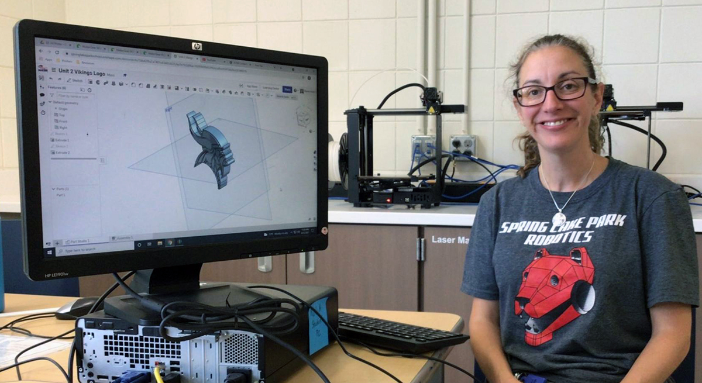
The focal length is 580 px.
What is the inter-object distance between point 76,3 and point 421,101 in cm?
185

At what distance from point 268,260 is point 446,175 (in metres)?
0.88

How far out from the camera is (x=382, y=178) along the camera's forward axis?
209cm

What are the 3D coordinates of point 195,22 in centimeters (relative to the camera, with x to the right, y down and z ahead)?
(-74, -81, 277)

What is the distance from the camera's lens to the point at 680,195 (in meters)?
1.15

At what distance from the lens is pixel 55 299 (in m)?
1.27

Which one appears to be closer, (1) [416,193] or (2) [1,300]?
(2) [1,300]

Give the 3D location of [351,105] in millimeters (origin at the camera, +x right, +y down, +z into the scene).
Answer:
(1, -388, 2625)

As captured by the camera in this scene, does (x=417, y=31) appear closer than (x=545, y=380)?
No

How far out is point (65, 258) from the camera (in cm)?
73

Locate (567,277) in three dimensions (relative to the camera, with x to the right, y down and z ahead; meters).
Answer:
(0.43, 0.17, 1.17)

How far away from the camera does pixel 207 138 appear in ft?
2.70

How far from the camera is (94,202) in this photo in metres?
0.74

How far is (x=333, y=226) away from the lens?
6.61ft

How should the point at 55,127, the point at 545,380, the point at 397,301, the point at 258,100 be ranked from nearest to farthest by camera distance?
the point at 55,127
the point at 258,100
the point at 545,380
the point at 397,301

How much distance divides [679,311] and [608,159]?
0.35 meters

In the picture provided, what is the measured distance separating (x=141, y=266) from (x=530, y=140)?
105 cm

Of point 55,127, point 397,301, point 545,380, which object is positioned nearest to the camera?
point 55,127

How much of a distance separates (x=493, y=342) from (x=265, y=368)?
67 cm

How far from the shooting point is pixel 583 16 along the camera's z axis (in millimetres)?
2340

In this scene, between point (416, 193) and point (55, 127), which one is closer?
point (55, 127)

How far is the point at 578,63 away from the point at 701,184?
4.48ft

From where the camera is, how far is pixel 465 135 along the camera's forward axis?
96.8 inches
